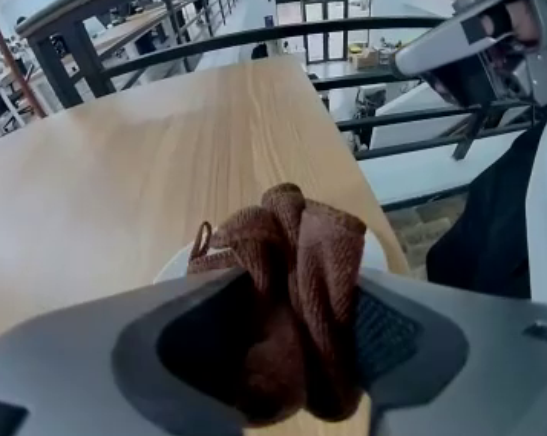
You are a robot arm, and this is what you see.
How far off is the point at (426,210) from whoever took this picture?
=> about 98.7 centimeters
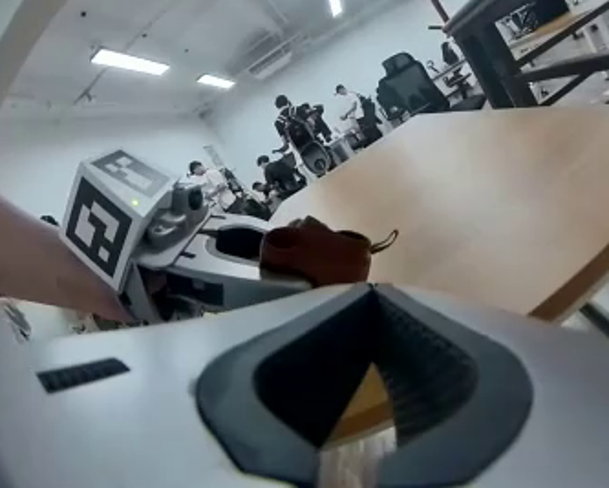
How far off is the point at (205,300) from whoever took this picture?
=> about 20.9 centimeters
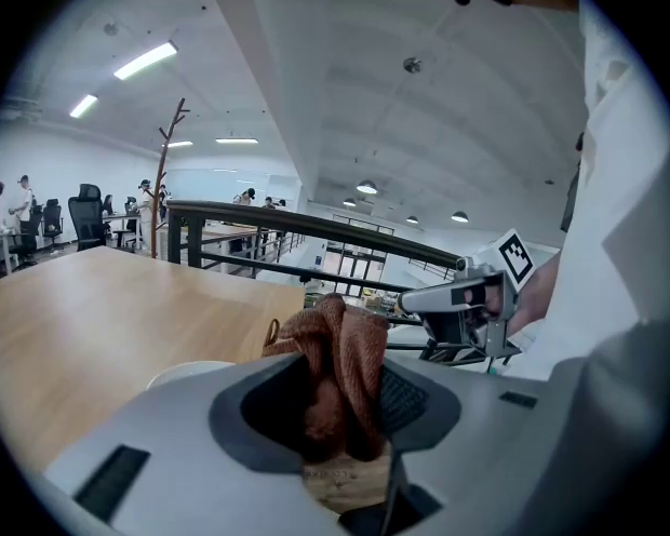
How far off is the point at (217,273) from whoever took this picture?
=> about 53.1 centimeters
